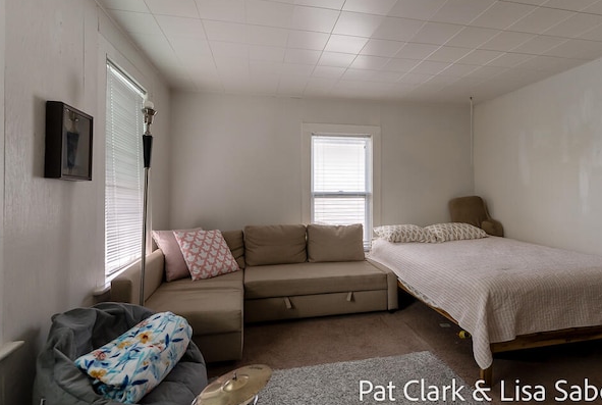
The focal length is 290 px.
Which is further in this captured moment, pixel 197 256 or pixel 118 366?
pixel 197 256

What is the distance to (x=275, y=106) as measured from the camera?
372 cm

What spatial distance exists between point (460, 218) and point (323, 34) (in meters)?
3.06

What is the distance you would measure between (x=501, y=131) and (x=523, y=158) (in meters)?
0.49

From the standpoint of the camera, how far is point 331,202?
3.92 metres

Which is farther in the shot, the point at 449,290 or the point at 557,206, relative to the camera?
the point at 557,206

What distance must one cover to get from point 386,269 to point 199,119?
110 inches

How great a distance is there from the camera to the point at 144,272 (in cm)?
201

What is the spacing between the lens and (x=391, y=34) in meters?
2.30

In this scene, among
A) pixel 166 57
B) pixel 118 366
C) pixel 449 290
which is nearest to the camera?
pixel 118 366

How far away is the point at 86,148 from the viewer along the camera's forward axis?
169 centimetres

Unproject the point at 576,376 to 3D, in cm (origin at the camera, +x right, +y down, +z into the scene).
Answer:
(180, 114, 185)

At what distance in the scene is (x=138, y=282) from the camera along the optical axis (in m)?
2.08

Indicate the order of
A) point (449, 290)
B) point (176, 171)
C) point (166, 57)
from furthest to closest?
point (176, 171) → point (166, 57) → point (449, 290)

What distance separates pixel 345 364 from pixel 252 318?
3.38 feet

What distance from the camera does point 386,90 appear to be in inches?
140

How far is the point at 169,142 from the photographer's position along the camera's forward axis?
3467 mm

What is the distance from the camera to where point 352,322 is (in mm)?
2743

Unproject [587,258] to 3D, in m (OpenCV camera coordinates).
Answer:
(2.39, 0.47, 2.37)

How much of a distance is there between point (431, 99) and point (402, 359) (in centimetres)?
327

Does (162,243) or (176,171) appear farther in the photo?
(176,171)

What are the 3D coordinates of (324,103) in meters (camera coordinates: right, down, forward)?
(0.31, -1.31, 3.84)

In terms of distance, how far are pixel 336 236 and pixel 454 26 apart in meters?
2.27
